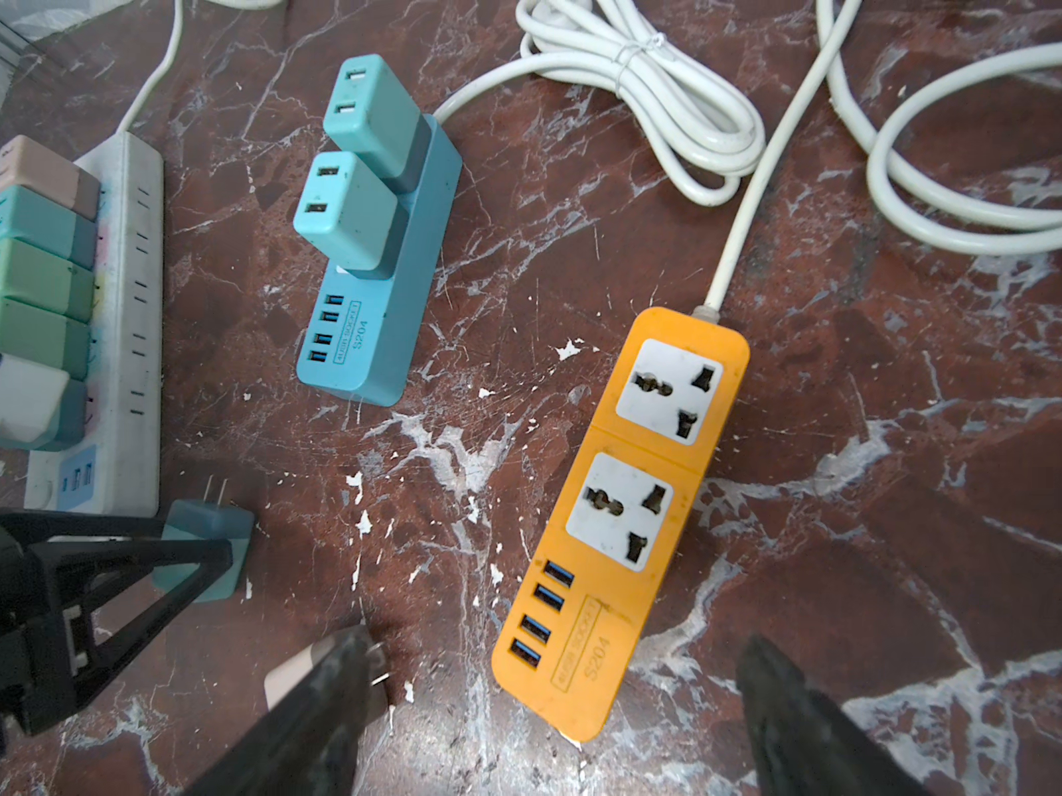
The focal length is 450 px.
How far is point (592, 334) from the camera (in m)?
0.234
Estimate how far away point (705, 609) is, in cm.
19.0
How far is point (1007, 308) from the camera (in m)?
0.183
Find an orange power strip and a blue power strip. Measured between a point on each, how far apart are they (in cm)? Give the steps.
Orange power strip: at (623, 524), depth ≈ 17.8 cm
Blue power strip: at (389, 290), depth ≈ 24.1 cm
Gap in the image plane ≈ 15.4 cm
Depth gap = 24.1 - 17.8 = 6.3 cm
Total distance = √(gap in the image plane² + depth gap²) = √(15.4² + 6.3²) = 16.6 cm
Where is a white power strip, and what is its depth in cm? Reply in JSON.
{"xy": [135, 310], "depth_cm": 32.2}
